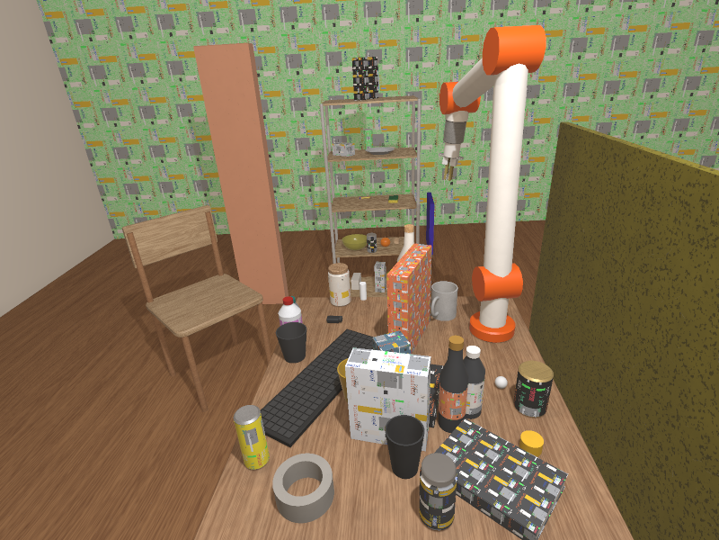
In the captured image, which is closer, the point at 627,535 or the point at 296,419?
the point at 627,535

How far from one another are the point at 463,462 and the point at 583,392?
1.500 feet

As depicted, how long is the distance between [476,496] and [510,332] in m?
0.557

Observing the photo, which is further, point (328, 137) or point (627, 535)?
point (328, 137)

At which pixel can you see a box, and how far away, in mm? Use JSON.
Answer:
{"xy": [410, 293], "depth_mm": 1089}

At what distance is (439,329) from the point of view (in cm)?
129.2

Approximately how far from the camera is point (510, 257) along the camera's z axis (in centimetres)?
114.4

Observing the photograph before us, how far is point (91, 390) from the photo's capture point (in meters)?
2.178

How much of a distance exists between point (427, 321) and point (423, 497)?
0.641m

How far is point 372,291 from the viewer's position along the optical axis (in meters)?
2.969

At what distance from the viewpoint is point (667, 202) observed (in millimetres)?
733

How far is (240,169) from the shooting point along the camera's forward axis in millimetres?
2490

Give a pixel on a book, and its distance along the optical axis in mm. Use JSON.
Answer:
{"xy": [503, 480], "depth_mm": 779}

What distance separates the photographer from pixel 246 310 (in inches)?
111.37

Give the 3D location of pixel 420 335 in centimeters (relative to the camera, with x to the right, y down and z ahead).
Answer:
(18.2, 19.5, 124.7)

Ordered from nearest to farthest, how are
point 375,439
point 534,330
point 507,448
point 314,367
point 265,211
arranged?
1. point 507,448
2. point 375,439
3. point 314,367
4. point 534,330
5. point 265,211

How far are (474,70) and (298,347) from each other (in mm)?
898

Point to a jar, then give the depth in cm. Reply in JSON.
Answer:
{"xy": [339, 284], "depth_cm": 140.5}

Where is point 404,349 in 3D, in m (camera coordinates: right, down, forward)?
(0.112, 0.196, 1.025)

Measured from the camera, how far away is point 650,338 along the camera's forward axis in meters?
0.787
